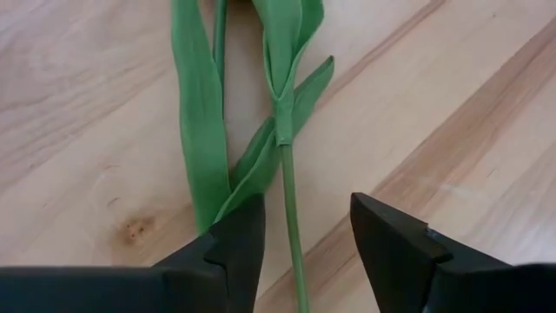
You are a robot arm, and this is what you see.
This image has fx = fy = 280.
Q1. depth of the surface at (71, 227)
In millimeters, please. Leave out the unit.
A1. 105

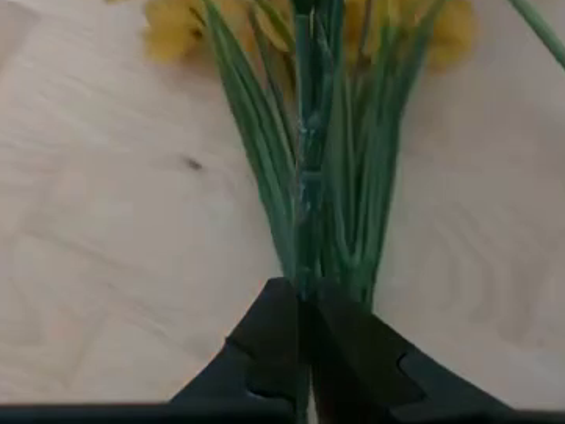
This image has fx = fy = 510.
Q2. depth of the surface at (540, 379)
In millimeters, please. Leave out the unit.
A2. 161

